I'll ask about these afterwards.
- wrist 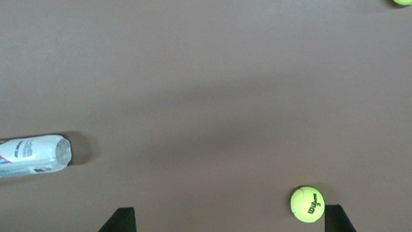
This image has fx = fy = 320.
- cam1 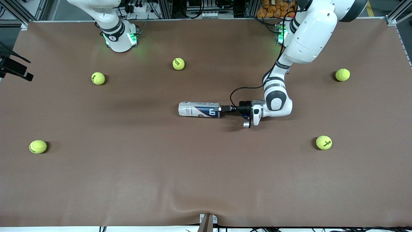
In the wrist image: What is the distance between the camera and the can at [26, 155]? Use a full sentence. The depth of the can at [26, 155] is 635 mm.
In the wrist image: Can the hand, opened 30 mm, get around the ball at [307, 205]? no
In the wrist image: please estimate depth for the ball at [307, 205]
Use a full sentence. The ball at [307, 205] is at a depth of 627 mm.
